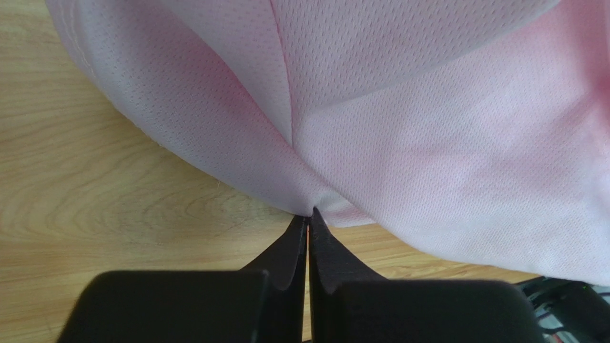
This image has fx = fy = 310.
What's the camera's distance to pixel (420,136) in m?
0.134 metres.
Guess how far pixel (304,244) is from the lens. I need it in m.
0.103 metres.
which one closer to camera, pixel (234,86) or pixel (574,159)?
Pixel (234,86).
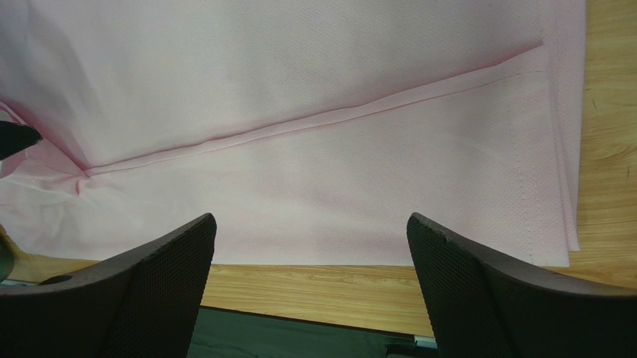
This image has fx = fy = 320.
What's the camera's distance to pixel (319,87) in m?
0.199 metres.
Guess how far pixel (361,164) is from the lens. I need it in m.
0.212 metres.
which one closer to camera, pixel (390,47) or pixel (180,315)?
Pixel (180,315).
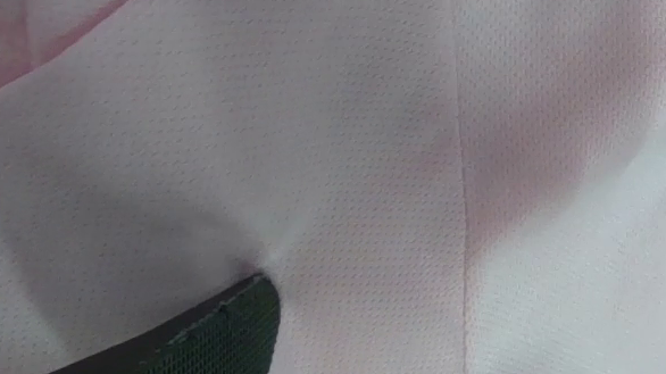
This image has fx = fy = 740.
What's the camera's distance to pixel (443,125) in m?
0.153 metres.
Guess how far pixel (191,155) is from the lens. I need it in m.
0.132 metres.
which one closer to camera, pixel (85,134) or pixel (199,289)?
Pixel (85,134).
